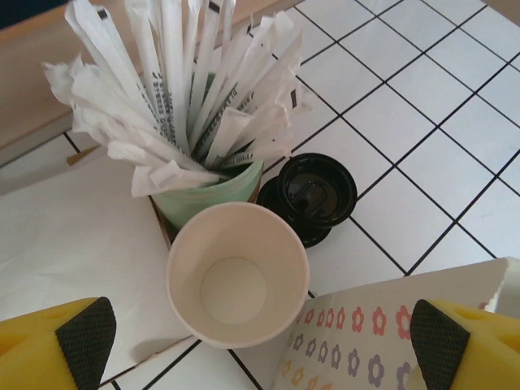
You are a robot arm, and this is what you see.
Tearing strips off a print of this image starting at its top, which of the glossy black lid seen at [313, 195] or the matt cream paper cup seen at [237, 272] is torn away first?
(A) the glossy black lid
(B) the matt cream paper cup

A

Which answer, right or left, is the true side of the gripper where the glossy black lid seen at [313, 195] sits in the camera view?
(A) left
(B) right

B

